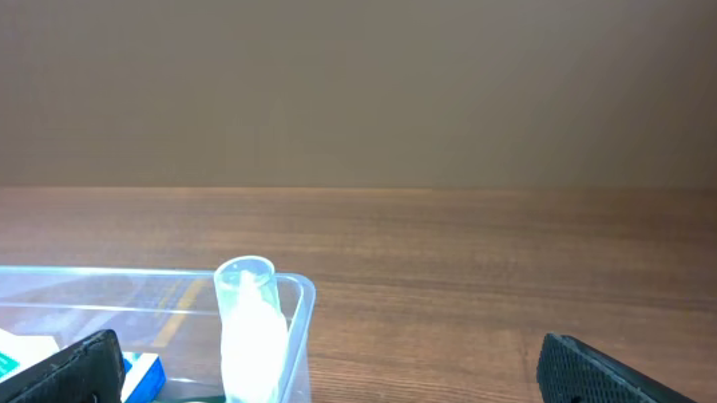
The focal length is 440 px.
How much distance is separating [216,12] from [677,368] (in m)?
0.600

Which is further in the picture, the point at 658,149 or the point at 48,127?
the point at 48,127

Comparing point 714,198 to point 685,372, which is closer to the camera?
point 685,372

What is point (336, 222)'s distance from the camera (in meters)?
0.555

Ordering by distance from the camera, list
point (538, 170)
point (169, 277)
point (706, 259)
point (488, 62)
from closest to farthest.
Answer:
1. point (169, 277)
2. point (706, 259)
3. point (488, 62)
4. point (538, 170)

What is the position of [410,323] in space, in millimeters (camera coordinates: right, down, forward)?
(45, 106, 382)

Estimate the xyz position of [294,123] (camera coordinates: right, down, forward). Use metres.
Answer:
(-0.090, -0.110, 0.610)

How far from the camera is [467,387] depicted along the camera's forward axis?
31.8 cm

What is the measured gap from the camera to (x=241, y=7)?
54.3 cm

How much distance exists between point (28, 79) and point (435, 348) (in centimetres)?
70.7

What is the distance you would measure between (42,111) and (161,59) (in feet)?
0.801

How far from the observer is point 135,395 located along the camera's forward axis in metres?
0.292

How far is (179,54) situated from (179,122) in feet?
0.332

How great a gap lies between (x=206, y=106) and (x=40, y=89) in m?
0.275

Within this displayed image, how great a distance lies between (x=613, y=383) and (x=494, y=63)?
0.514m

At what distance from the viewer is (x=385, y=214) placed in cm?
56.6

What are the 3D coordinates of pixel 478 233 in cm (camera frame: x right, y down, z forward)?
(13.9, 3.7, 51.2)

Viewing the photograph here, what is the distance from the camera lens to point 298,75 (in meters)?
0.575

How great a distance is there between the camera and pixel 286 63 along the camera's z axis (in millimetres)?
570

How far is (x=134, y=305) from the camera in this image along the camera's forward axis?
307mm

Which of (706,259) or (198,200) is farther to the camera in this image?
(198,200)

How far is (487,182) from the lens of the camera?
60.9cm

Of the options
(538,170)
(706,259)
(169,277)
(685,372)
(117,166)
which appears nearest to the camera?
(169,277)
